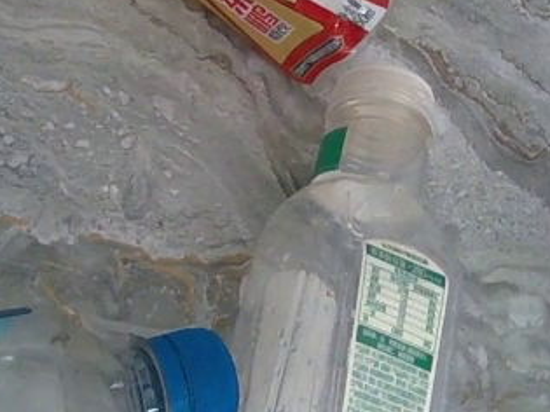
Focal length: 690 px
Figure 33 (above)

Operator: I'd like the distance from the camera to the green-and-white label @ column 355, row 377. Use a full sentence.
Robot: From where the picture was taken, the green-and-white label @ column 355, row 377 is about 7.5in away.
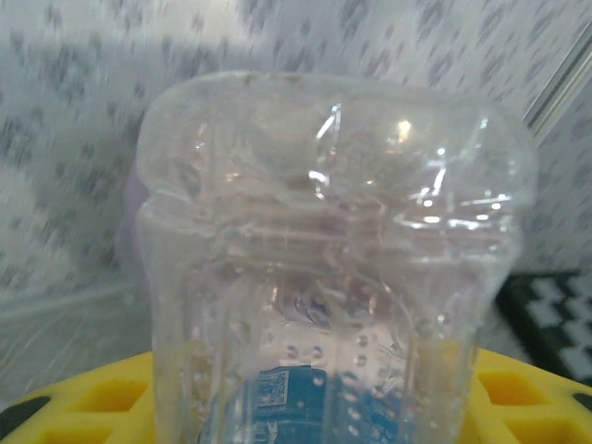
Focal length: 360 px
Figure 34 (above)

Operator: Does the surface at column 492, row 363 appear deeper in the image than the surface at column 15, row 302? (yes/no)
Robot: no
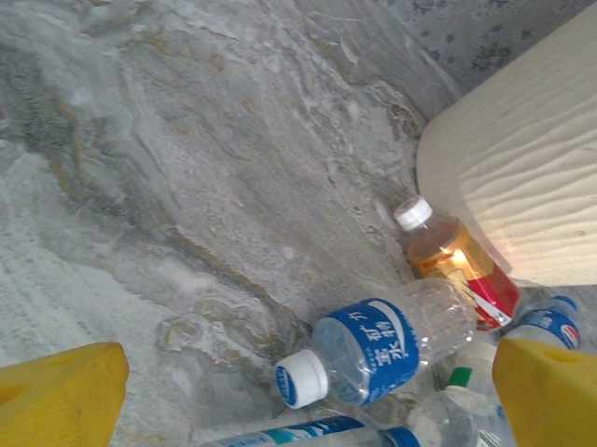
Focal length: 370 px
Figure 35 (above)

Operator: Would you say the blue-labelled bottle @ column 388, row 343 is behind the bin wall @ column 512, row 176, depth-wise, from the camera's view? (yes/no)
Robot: no
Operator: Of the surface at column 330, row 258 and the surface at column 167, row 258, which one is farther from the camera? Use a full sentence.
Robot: Checking the surface at column 167, row 258 against the surface at column 330, row 258, the farther from the camera turns out to be the surface at column 330, row 258.
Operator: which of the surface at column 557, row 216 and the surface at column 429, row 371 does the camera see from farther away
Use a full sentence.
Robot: Measured from the camera, the farther of the surface at column 557, row 216 and the surface at column 429, row 371 is the surface at column 429, row 371.
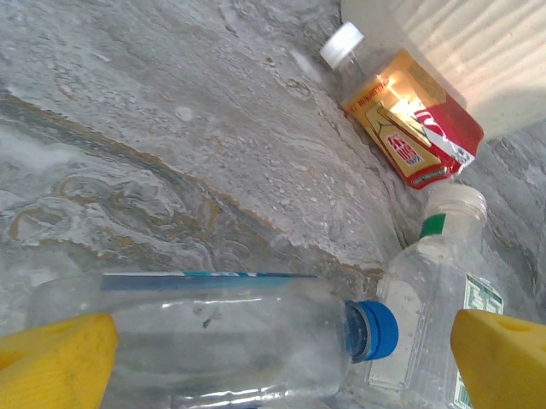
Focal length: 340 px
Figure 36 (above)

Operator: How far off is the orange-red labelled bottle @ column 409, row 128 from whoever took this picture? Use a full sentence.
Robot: The orange-red labelled bottle @ column 409, row 128 is at a depth of 9.1in.
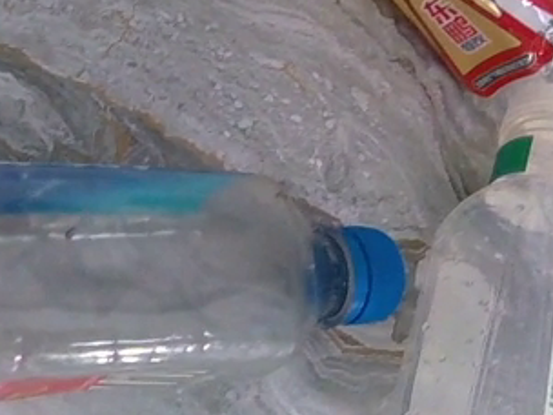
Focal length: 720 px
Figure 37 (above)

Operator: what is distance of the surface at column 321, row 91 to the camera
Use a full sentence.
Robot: From where the picture was taken, the surface at column 321, row 91 is about 11.0in away.
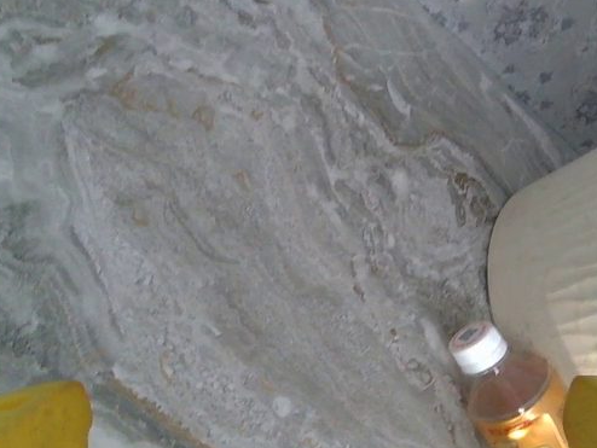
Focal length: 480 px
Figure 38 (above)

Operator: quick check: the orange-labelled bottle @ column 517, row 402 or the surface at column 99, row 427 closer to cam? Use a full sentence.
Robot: Out of the orange-labelled bottle @ column 517, row 402 and the surface at column 99, row 427, closest to the camera is the surface at column 99, row 427.
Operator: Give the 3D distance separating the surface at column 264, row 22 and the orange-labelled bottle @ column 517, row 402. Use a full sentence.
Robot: Measured point to point, the surface at column 264, row 22 and the orange-labelled bottle @ column 517, row 402 are 11.2in apart.
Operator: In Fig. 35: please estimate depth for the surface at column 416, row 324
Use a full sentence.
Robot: Measured from the camera, the surface at column 416, row 324 is 9.9in away.
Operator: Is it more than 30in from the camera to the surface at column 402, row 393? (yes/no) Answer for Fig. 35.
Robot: no
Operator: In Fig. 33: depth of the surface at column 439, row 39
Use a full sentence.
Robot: The picture puts the surface at column 439, row 39 at a depth of 13.3in.
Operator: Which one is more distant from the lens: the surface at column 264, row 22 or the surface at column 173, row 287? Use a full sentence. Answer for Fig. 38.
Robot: As for the surface at column 264, row 22 and the surface at column 173, row 287, the farther away is the surface at column 264, row 22.
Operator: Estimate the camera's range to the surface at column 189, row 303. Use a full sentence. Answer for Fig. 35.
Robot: From the look of it, the surface at column 189, row 303 is 9.4in from the camera.
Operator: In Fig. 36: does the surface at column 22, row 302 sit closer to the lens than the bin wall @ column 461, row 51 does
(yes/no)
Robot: yes
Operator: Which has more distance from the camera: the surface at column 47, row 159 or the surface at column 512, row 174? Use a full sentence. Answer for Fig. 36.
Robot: Of the surface at column 512, row 174 and the surface at column 47, row 159, the one farther from the camera is the surface at column 512, row 174.
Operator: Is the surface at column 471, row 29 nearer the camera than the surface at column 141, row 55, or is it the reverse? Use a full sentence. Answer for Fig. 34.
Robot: In the depth comparison of the surface at column 471, row 29 and the surface at column 141, row 55, the closer one is the surface at column 141, row 55.
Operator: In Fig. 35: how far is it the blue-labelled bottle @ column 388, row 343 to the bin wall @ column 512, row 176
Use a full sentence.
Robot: The Euclidean distance from the blue-labelled bottle @ column 388, row 343 to the bin wall @ column 512, row 176 measures 6.9in.
